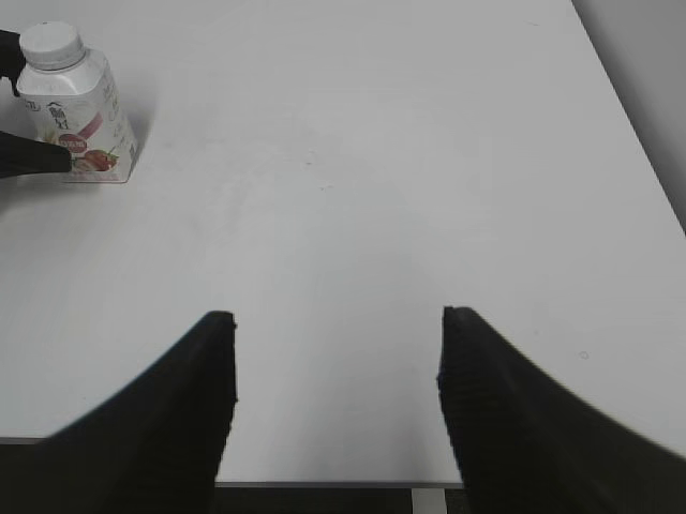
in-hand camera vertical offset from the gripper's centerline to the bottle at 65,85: up by 2 cm
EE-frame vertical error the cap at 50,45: up by 4 cm
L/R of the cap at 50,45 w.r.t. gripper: left
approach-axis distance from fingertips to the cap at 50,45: 28 cm
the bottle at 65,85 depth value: 37 cm
